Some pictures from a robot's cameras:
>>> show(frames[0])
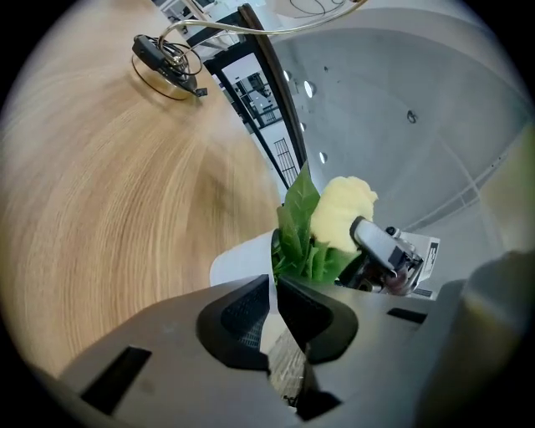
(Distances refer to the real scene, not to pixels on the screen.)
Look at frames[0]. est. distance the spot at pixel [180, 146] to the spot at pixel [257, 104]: 827 cm
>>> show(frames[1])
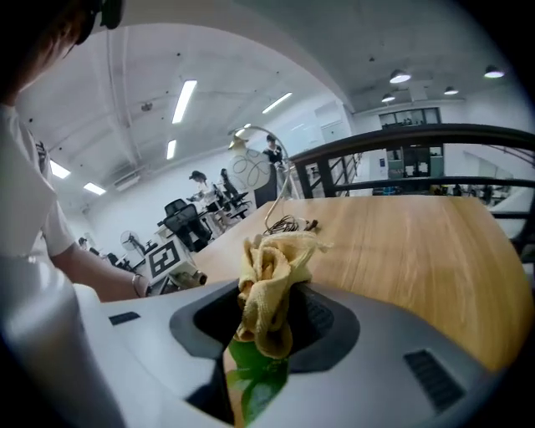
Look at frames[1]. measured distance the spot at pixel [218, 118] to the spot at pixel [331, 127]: 424 cm
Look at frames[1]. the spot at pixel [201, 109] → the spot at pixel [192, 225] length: 388 cm
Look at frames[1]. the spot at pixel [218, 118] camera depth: 394 cm
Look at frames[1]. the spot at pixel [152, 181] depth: 369 cm
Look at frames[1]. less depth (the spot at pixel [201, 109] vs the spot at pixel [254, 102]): the spot at pixel [201, 109]
